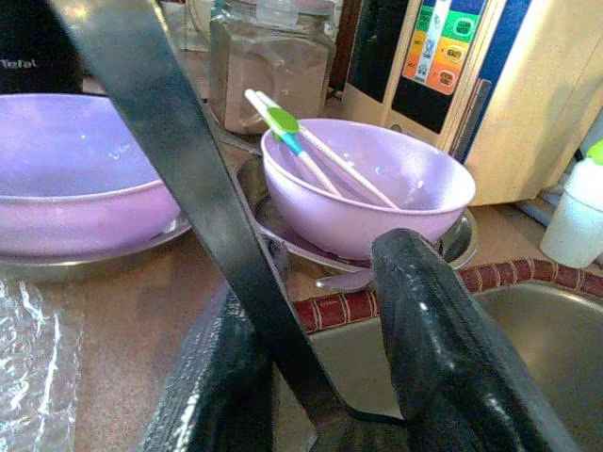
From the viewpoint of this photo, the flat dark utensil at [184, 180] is 6 centimeters away.
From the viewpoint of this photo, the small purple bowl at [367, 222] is 20 centimeters away.
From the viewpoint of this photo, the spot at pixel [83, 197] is 16 centimeters away.
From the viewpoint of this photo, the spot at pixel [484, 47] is 27 centimeters away.
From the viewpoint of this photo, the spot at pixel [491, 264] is 29 centimeters away.
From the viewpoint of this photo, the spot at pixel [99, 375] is 16 centimeters away.
